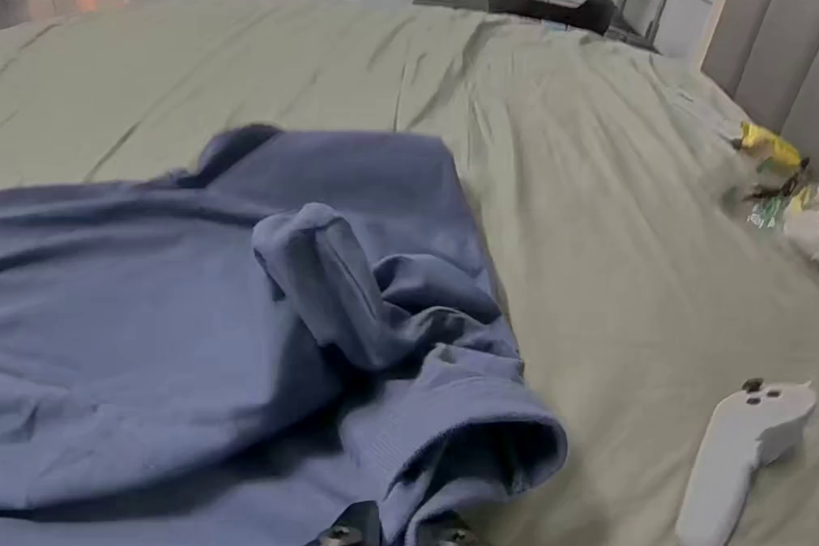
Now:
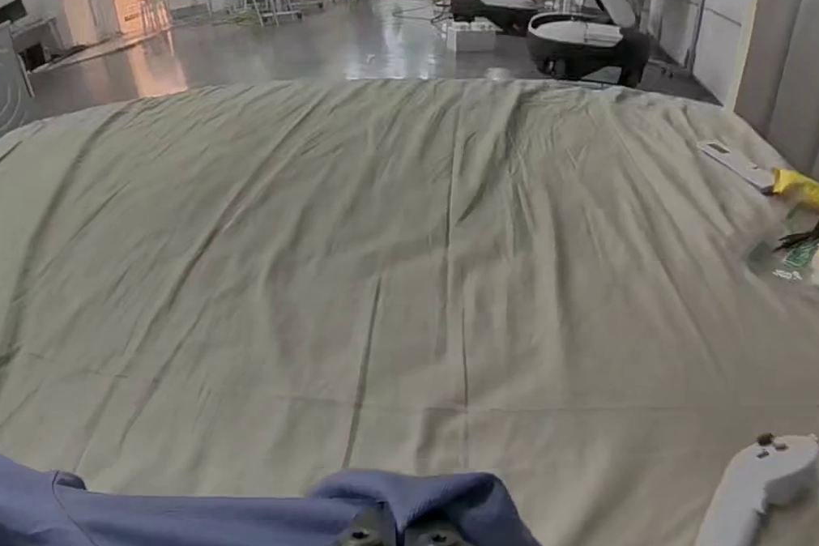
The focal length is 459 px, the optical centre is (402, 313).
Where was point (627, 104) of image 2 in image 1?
[591, 47]
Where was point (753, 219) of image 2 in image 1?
[723, 166]
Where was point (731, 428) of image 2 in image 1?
[711, 371]
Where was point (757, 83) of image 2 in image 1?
[727, 47]
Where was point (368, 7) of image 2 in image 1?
out of view
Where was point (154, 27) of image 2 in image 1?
out of view
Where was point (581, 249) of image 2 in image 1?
[544, 167]
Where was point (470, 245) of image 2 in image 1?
hidden
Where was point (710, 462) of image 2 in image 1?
[692, 404]
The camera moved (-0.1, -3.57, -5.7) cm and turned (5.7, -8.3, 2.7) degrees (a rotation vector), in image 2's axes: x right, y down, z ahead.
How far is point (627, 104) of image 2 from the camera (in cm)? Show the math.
Same point in image 1: (591, 47)
Lens distortion: too large to triangulate
Depth ≈ 75.0 cm
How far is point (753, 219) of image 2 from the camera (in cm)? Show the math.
Same point in image 1: (723, 166)
Lens distortion: too large to triangulate
Depth ≈ 46.8 cm
